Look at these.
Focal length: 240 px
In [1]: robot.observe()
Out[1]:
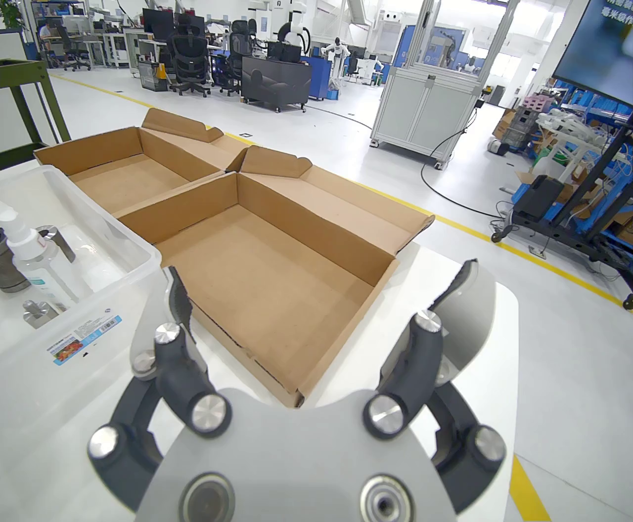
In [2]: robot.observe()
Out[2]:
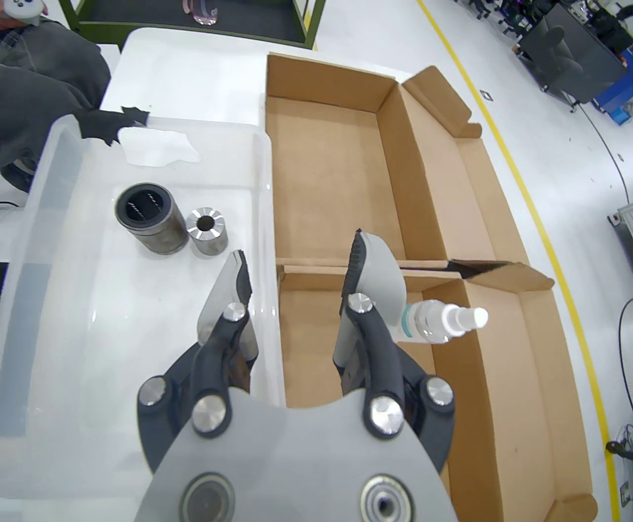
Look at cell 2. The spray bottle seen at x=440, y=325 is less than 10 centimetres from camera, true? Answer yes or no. no
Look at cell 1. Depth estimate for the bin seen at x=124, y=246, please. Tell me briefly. I'd say 28.1 centimetres.
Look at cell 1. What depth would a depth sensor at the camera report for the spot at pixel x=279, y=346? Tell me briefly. Roughly 28.5 centimetres.
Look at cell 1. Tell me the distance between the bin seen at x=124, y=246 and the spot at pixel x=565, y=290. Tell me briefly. My estimate is 211.9 centimetres.
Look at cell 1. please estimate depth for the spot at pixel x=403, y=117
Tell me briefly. It's 250.2 centimetres away.
